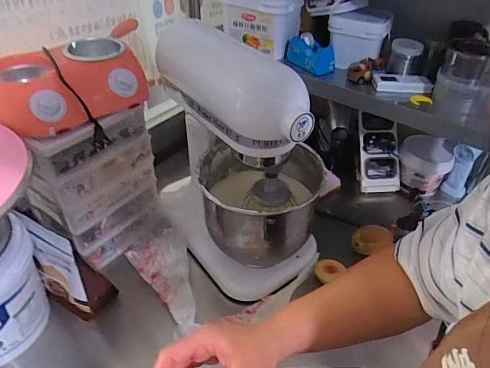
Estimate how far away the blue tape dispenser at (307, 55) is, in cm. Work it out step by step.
Edge pixels: (287, 43), (334, 66)
True size ≈ 11.3 cm
Size in the image = √((334 − 287)² + (66 − 43)²) = 52 px
Focal length ≈ 380 px
Depth = focal length × true size / size in the image = 380 × 11.3 / 52 = 82.6 cm
